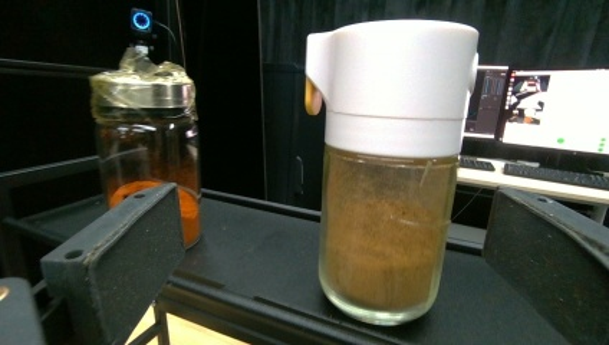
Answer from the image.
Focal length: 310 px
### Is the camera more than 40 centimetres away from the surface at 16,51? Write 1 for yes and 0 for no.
1

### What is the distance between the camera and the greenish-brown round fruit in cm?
Greenish-brown round fruit not found

